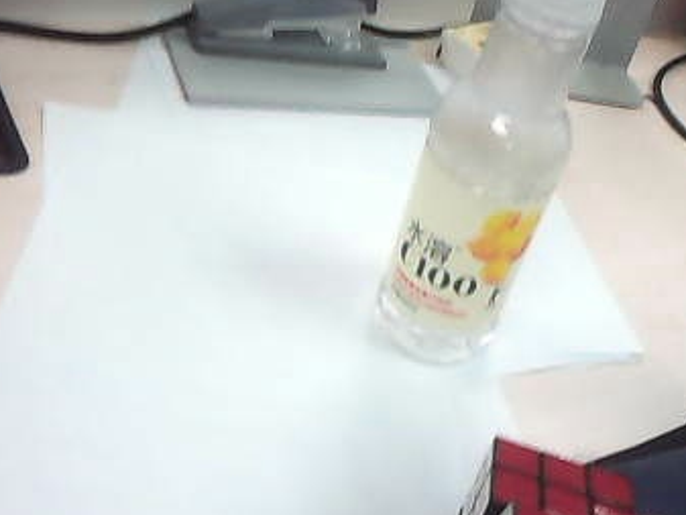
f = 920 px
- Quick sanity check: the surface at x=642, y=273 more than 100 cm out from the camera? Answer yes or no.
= No
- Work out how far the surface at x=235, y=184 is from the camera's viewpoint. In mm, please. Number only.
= 537
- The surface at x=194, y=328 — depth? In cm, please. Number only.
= 44.7
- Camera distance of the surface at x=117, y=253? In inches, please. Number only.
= 18.7
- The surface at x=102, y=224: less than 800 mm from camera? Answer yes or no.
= Yes
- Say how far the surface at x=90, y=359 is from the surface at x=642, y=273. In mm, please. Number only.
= 333
